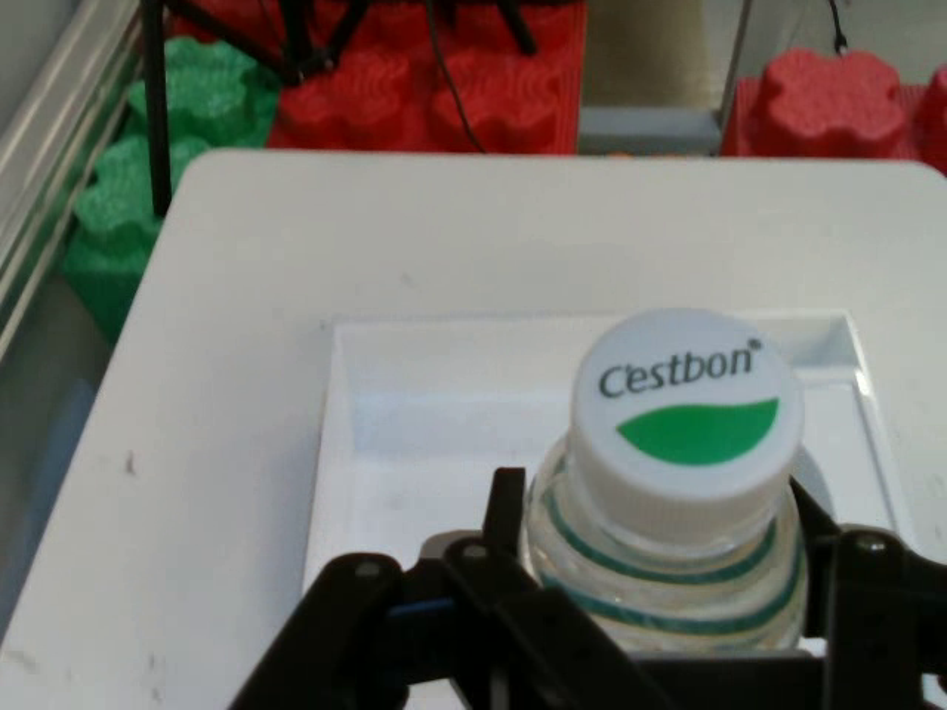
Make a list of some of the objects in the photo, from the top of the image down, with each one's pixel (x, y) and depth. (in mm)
- black tripod: [299, 59]; 857 mm
- red plastic block: [388, 90]; 856 mm
- green plastic block: [218, 96]; 862 mm
- red plastic block: [805, 104]; 808 mm
- white tray: [420, 414]; 582 mm

